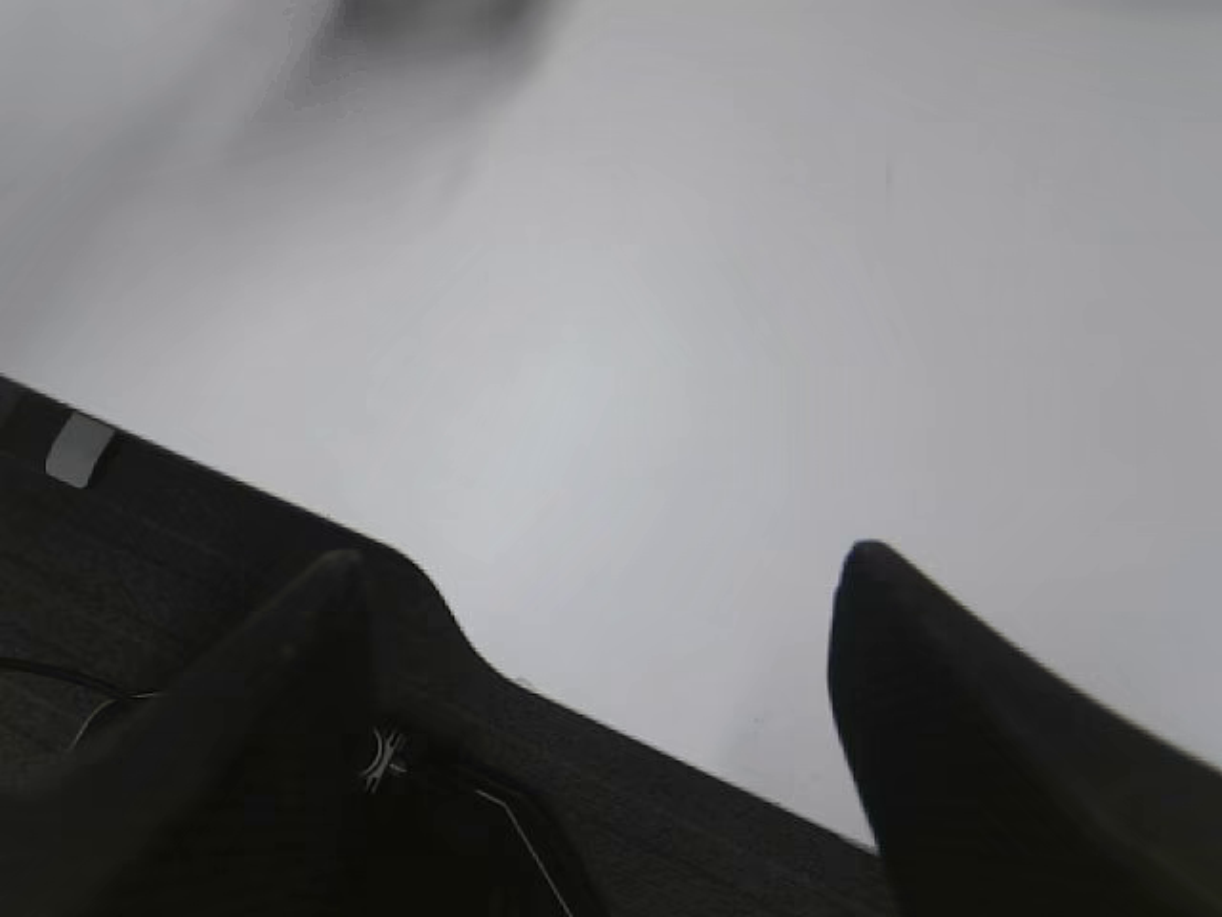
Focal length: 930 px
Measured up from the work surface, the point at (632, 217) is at 0.0 cm.
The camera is 32.2 cm above the work surface.
